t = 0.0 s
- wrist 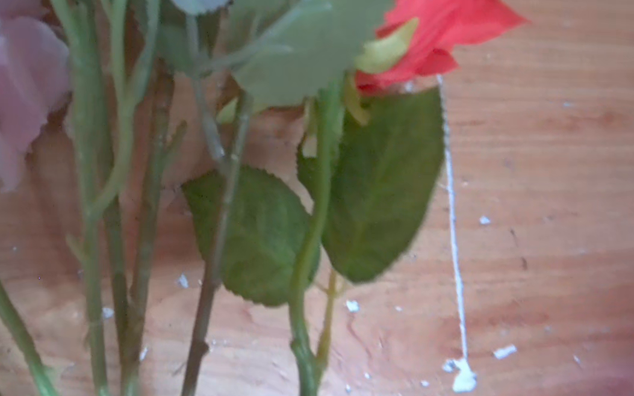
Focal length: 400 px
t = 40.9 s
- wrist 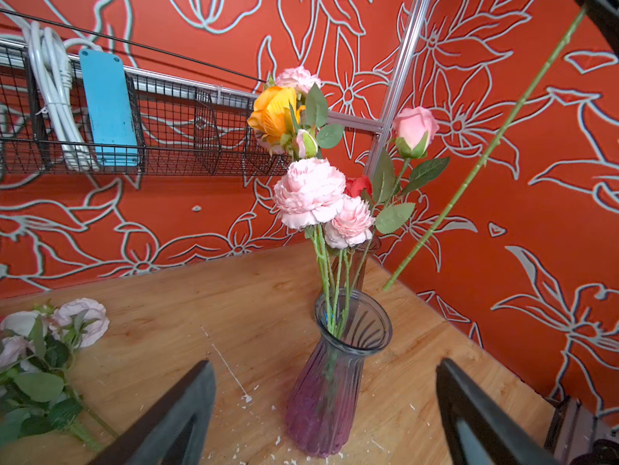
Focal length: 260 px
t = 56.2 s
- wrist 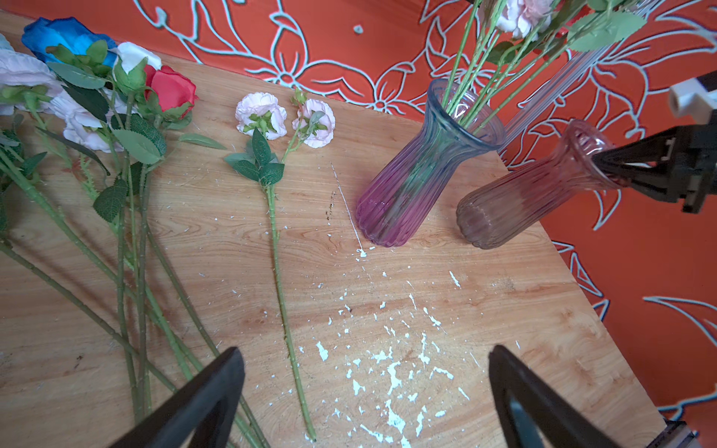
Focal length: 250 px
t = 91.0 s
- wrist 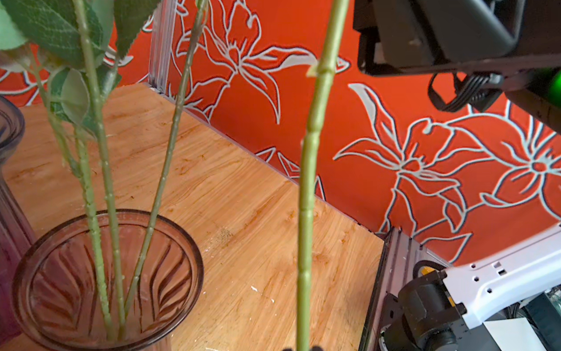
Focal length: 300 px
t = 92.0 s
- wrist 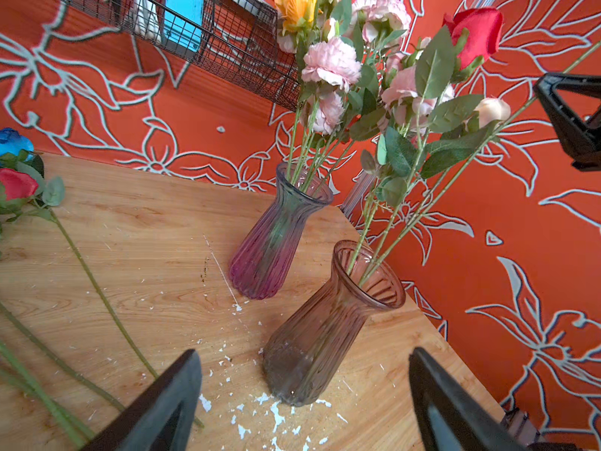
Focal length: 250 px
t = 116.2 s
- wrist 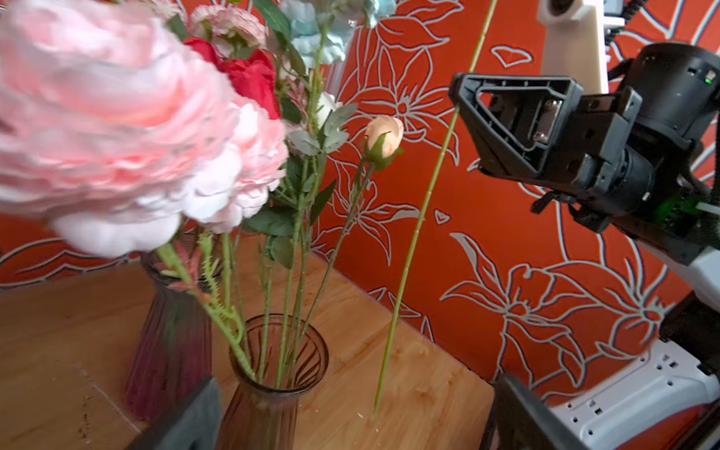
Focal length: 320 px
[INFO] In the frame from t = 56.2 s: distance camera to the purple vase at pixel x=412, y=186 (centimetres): 32.5
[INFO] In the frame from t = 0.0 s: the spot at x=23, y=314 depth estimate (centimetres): 11.4
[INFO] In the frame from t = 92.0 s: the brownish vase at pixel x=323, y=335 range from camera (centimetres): 31.1
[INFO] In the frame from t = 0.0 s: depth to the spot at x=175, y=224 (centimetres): 13.2
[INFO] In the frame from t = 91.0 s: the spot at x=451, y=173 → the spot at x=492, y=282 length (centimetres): 30.8
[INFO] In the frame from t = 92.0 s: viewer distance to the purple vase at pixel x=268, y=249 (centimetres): 42.2
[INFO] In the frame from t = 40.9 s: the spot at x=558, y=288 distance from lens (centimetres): 57.0
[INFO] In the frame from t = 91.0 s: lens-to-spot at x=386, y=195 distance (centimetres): 70.8
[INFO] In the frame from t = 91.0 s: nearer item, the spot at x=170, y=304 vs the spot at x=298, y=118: spot at x=170, y=304
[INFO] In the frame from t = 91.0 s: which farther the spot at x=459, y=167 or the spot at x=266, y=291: spot at x=459, y=167
